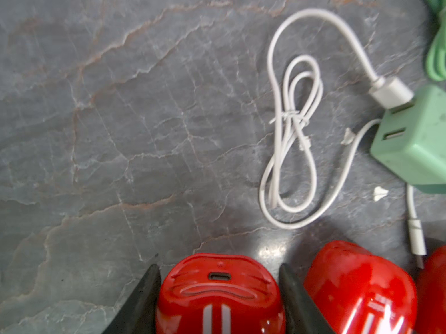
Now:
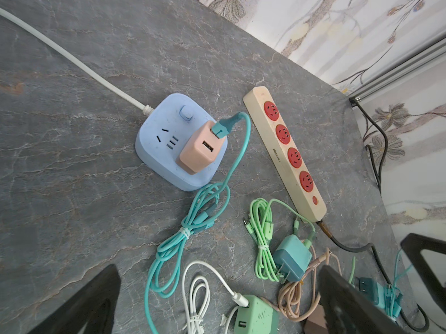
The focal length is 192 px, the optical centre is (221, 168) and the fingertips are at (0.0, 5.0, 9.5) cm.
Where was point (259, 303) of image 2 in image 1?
[445, 98]
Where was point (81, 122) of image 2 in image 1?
out of view
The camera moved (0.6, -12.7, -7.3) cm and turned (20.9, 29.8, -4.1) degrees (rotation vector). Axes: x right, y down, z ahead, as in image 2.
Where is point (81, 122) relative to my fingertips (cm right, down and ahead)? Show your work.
Same point in image 1: out of view, so can't triangulate
Depth by eye ≈ 19.7 cm
Right of the camera ≈ -14.4 cm
Down from the camera ≈ -4.4 cm
From the fingertips = (right, down, depth) − fingertips = (-14.4, -4.4, 19.7) − (0.0, 5.0, 9.5) = (-14.4, -9.4, 10.2) cm
Is that point where the fingertips would close? no
